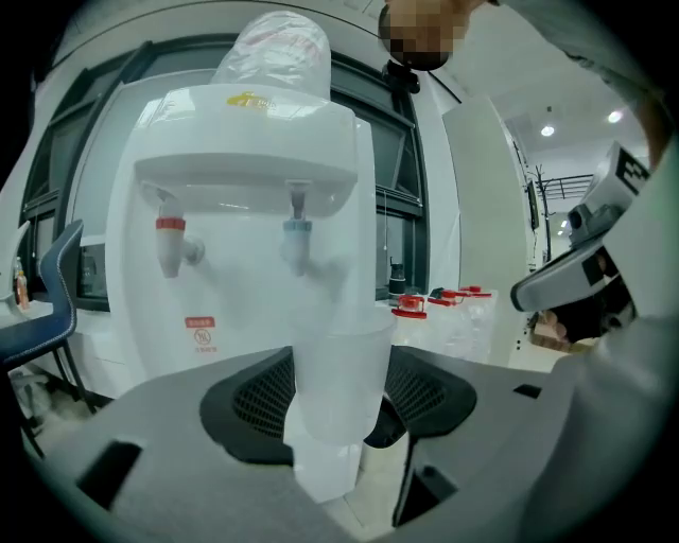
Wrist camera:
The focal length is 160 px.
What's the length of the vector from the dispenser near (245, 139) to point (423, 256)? The Euclidean distance from the dispenser near (245, 139) to point (423, 256) measures 129.8 centimetres.
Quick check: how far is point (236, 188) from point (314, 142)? The 3D distance between point (236, 188) and point (314, 142) comes to 9.4 centimetres.
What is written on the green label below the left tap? The label below the left tap is red and white, not green.
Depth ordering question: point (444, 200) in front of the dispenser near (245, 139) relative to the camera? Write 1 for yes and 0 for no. 0
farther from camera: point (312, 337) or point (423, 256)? Of point (312, 337) and point (423, 256), the one sitting further away is point (423, 256).
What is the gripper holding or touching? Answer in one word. Cup
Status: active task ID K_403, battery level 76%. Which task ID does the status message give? The active task ID is K_403.
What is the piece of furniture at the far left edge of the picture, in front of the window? It is a dark blue chair with thin dark legs.
